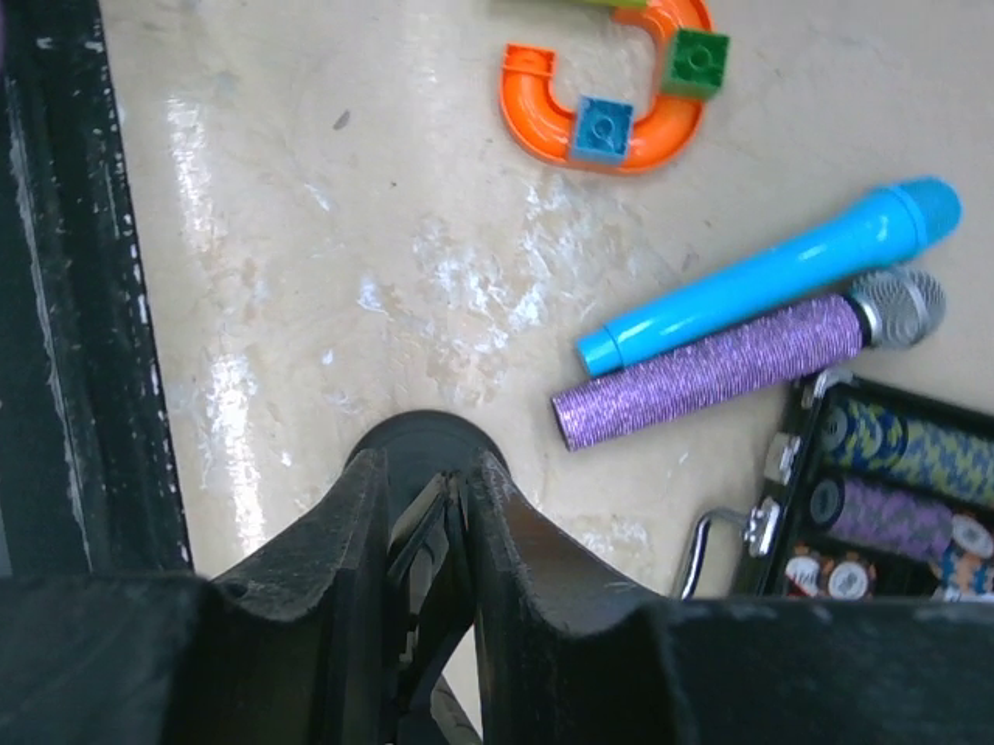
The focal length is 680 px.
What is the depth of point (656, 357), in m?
0.407
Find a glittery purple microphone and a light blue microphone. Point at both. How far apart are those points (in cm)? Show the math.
Glittery purple microphone: at (813, 334), depth ≈ 39.2 cm
Light blue microphone: at (904, 216), depth ≈ 38.4 cm
Offset in the image plane ≈ 8.4 cm
Depth offset = 39.2 − 38.4 = 0.8 cm
Distance = √(offset in the image plane² + depth offset²) = √(8.4² + 0.8²) = 8.4 cm
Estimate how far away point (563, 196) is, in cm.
42.8
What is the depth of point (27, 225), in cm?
42.0
